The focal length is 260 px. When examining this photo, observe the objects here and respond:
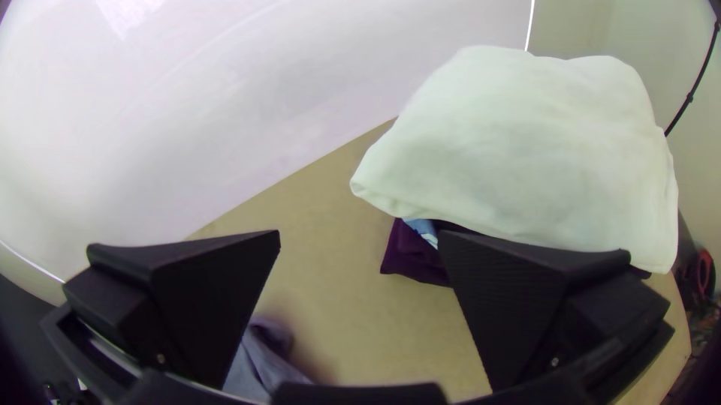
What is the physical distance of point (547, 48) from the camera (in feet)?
1.88

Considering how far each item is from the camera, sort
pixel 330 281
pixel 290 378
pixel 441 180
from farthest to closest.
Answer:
pixel 330 281 → pixel 290 378 → pixel 441 180

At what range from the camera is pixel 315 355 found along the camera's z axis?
25.0cm

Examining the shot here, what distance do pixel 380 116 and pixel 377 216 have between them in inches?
11.47

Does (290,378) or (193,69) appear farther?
(193,69)

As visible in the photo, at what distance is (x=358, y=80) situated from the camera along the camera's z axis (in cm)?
47.0

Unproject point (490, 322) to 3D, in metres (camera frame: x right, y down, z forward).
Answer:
(0.041, 0.048, 0.065)

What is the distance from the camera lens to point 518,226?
0.477 feet

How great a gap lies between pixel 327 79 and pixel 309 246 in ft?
0.95

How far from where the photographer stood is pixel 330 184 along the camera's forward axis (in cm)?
37.4

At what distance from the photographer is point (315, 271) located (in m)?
0.31

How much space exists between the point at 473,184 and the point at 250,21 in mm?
361

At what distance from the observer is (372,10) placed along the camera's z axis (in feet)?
1.23

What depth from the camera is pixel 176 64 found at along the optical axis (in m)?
0.29

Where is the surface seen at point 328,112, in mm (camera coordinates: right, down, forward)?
(-64, -117, 494)

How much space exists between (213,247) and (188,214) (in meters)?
0.58

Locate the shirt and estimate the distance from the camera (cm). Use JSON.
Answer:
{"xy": [262, 367], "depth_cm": 20.9}

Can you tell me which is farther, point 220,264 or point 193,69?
point 193,69
